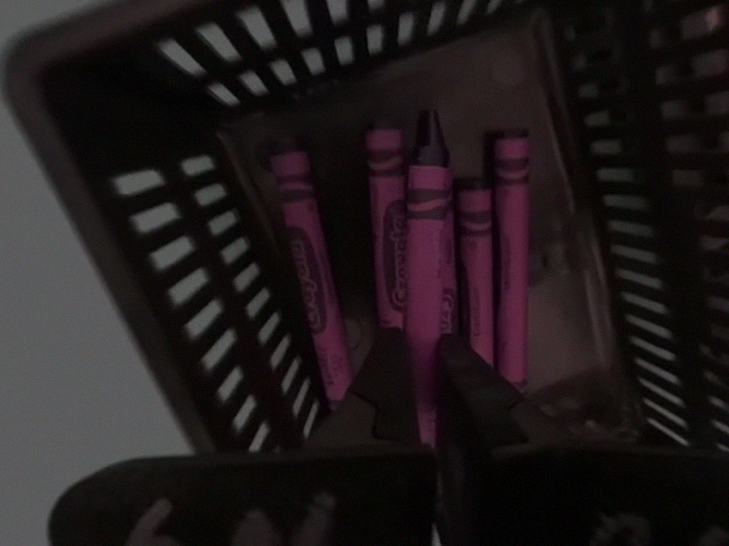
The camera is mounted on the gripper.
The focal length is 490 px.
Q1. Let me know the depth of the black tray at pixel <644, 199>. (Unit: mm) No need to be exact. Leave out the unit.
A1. 112

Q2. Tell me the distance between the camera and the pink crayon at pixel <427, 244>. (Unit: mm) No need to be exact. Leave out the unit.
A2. 106

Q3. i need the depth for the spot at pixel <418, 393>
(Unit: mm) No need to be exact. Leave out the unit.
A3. 93

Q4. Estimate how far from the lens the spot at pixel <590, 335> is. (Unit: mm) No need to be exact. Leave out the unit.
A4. 140

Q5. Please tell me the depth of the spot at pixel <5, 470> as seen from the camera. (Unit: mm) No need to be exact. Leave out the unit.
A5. 148

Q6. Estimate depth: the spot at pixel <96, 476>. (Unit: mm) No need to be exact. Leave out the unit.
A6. 37

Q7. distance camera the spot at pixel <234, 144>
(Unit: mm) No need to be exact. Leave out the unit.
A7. 121

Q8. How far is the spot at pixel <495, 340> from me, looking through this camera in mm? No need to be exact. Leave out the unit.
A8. 133

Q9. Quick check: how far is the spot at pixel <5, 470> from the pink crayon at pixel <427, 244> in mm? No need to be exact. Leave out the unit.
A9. 143

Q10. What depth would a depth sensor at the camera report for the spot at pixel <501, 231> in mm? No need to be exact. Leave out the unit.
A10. 124

